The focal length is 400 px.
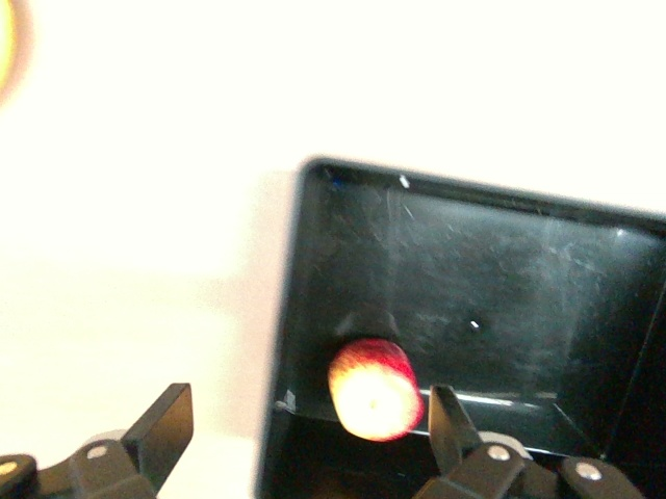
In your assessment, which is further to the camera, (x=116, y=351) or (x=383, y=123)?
(x=116, y=351)

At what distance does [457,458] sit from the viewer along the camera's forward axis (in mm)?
115

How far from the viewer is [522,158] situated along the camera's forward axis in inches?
12.56

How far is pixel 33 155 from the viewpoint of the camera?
32.8cm

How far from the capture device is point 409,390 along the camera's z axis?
0.965 feet

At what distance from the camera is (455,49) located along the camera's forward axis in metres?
0.304

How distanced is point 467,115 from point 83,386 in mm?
414

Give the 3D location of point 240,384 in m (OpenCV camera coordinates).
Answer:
(-0.087, 0.119, 0.368)

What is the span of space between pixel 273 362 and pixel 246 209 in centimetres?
13.2

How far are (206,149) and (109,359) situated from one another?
212mm

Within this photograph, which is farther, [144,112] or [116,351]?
[116,351]

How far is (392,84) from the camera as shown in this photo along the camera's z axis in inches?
12.20

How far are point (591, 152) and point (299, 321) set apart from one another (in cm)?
27.5

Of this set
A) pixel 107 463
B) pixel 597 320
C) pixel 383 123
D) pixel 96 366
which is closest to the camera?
pixel 107 463

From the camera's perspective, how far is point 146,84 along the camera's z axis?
0.314m

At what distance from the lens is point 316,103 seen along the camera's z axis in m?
0.314

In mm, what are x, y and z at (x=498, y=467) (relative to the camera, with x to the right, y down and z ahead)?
(40, 52, 98)

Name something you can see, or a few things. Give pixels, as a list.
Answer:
- box [288,333]
